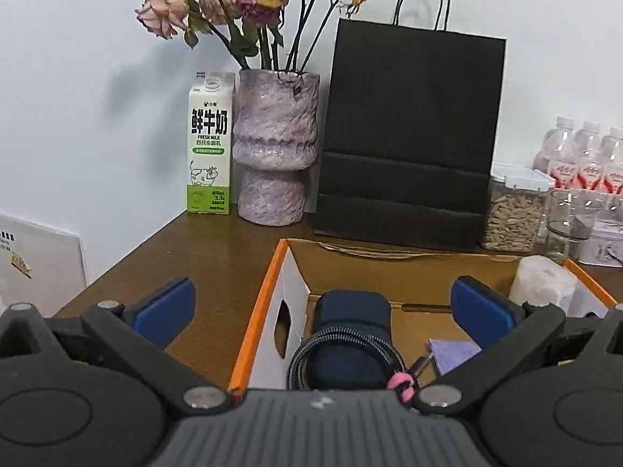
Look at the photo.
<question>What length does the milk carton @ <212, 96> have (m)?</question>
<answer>Around 0.237 m long.</answer>
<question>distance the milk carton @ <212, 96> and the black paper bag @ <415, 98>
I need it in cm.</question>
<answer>31.9 cm</answer>
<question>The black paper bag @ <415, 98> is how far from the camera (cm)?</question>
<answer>That's 57.6 cm.</answer>
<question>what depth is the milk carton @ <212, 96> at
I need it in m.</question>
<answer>Roughly 0.625 m.</answer>
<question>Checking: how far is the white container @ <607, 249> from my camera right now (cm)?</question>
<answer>Somewhere near 55.7 cm.</answer>
